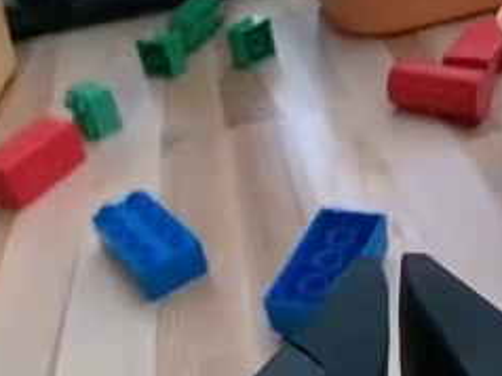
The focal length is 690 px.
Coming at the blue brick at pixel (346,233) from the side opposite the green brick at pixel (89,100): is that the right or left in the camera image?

right

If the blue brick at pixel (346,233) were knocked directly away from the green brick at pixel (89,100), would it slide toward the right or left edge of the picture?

right

